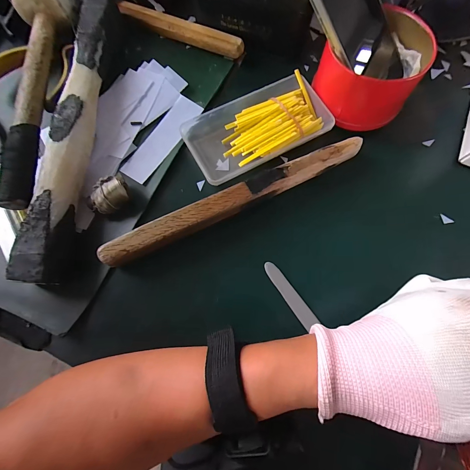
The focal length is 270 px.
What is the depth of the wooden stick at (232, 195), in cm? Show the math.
Endpoints: (99, 259), (363, 142)
Physical size ≈ 28.7 cm
Apparent size = √((363 − 99)² + (259 − 142)²) = 289 px
Depth = focal length × physical size / apparent size = 270 × 28.7 / 289 = 26.8 cm
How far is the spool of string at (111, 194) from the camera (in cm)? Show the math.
Endpoints: (88, 198), (129, 198)
Physical size ≈ 4.1 cm
Apparent size = 129 − 88 = 41 px
Depth = focal length × physical size / apparent size = 270 × 4.1 / 41 = 27.0 cm
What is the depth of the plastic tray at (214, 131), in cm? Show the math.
Endpoints: (194, 158), (319, 97)
Physical size ≈ 15.1 cm
Apparent size = √((319 − 194)² + (158 − 97)²) = 139 px
Depth = focal length × physical size / apparent size = 270 × 15.1 / 139 = 29.3 cm
